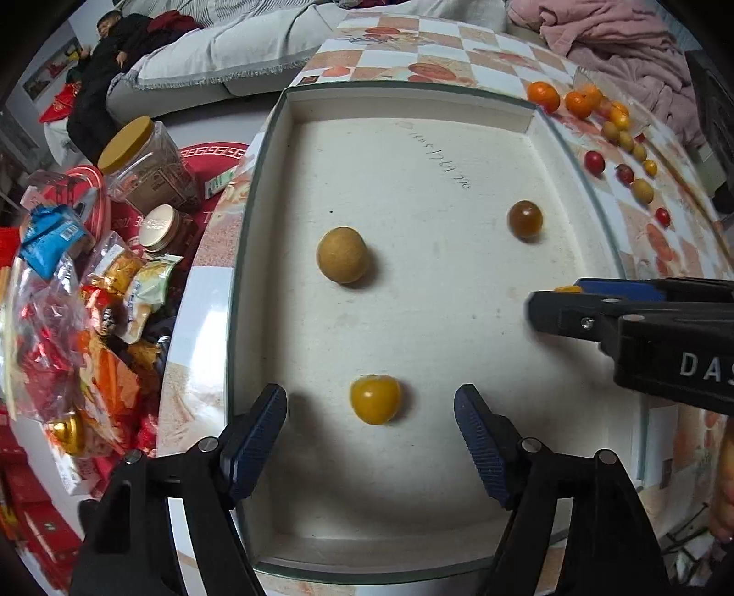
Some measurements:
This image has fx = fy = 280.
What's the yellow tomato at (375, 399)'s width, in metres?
I'd say 0.022 m.

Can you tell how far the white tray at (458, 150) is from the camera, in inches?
6.8 in, roughly.

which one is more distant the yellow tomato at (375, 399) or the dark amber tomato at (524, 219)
the dark amber tomato

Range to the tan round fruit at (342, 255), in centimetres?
Maybe 12.4 cm.

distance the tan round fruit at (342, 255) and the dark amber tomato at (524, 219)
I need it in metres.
Close to 0.104 m.

